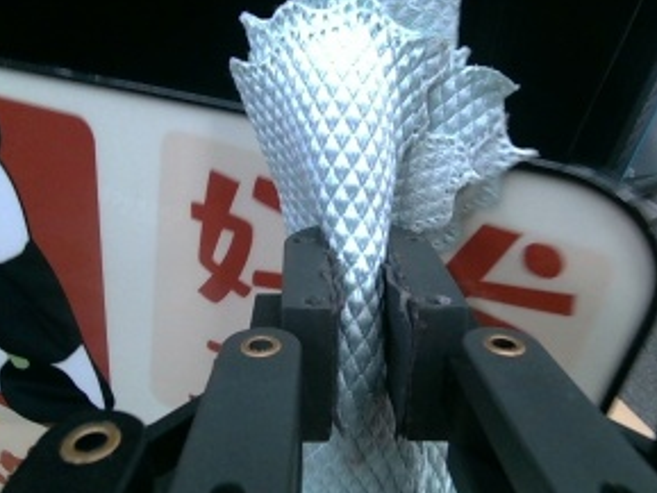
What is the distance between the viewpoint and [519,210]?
0.323 feet

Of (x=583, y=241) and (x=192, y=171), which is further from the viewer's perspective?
(x=192, y=171)

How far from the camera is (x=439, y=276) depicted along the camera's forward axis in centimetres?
8.3

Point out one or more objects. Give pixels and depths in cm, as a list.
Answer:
- pale blue textured cloth [376, 117]: 9.0 cm

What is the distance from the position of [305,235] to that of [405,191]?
0.022 meters

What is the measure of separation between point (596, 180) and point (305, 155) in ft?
0.190

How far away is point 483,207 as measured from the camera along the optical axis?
9.3cm

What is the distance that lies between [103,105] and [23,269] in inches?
3.11

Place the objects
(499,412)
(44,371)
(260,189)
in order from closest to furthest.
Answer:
(499,412) → (260,189) → (44,371)

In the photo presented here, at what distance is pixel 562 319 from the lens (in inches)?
4.42

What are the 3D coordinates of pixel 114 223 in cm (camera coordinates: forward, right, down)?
(15.1, -6.7, -0.7)

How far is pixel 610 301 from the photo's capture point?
107 mm

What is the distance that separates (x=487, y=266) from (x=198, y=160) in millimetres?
79

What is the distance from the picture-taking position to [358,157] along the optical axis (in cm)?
9.0

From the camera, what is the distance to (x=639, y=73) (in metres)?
1.137

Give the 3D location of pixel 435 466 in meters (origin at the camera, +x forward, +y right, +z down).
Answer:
(0.096, 0.021, 0.043)

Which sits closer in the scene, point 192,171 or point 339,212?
point 339,212

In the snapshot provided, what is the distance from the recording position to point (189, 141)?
0.130 metres
